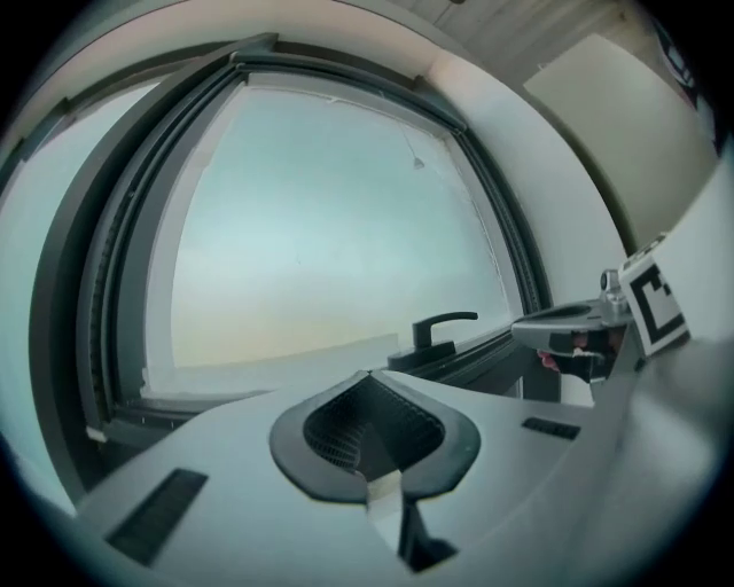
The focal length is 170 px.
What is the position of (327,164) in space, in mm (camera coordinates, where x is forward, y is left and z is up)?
(288, 80, 247)

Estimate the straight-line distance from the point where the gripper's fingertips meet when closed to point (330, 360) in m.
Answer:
0.121

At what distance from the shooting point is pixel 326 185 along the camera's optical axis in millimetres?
274

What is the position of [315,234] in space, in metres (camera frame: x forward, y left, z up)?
(0.245, 0.078, 0.085)

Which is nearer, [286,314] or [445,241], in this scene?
[286,314]

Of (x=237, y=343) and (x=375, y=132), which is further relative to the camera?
(x=375, y=132)

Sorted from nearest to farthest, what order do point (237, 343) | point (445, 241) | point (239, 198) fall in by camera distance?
point (237, 343), point (239, 198), point (445, 241)

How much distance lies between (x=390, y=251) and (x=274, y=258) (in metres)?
0.183

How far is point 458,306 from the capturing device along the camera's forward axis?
12.94 inches

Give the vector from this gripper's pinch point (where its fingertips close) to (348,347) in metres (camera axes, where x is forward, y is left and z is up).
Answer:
(0.114, 0.035, -0.022)

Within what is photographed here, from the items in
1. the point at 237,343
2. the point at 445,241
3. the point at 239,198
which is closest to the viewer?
the point at 237,343

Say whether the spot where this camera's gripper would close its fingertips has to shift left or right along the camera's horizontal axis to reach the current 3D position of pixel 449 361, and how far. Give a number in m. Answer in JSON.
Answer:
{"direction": "right", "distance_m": 0.104}

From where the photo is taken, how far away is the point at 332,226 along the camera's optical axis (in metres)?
0.258

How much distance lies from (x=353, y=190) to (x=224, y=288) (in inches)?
10.45

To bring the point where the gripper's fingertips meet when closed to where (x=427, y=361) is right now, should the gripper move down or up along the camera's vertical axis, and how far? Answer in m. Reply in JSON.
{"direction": "down", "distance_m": 0.043}

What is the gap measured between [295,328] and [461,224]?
0.463 m

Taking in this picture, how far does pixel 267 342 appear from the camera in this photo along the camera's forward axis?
0.187 meters

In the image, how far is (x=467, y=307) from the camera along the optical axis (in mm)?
341

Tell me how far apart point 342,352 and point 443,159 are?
0.687 metres

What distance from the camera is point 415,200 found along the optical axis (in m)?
0.360

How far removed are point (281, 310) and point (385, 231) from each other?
21.6 centimetres

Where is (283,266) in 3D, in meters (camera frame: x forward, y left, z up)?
(0.216, 0.113, 0.033)

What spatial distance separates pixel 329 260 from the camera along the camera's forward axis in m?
0.243

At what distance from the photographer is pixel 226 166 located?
8.10 inches

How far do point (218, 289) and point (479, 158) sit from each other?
0.803 metres

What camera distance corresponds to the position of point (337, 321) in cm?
22.8

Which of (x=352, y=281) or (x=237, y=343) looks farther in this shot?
(x=352, y=281)
